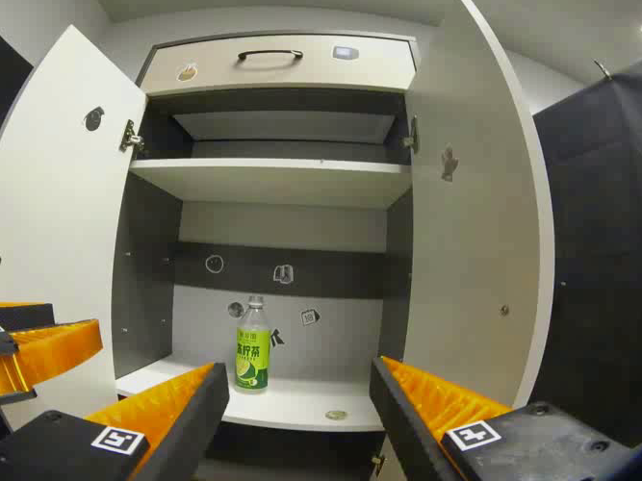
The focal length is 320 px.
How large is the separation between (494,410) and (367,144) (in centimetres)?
70.0

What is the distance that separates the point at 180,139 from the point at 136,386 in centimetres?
59.0

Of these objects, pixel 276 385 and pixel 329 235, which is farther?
pixel 329 235

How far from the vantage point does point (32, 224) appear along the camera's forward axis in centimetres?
23.7

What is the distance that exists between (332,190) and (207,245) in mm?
304

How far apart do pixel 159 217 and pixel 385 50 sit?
0.58 m

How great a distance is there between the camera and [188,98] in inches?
18.39

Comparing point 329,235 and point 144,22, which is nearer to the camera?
point 329,235

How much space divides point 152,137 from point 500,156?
22.11 inches

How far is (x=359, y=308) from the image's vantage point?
25.15 inches

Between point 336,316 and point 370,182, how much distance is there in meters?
0.33

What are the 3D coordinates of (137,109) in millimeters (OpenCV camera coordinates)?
(-313, -257, 417)

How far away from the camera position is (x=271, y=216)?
653 millimetres

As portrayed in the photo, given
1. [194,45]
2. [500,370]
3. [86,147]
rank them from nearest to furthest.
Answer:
[500,370] < [86,147] < [194,45]

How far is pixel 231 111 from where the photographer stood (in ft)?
1.77

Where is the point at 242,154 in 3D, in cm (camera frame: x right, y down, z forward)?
(-18.4, -23.1, 68.5)

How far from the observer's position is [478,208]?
0.823ft

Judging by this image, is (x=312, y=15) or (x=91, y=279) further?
(x=312, y=15)

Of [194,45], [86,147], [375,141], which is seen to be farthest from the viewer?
[375,141]

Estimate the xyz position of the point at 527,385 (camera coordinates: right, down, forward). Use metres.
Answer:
(0.145, 0.114, 0.154)

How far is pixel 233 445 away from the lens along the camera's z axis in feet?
1.71

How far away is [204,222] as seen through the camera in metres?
0.65

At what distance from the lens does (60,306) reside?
284mm
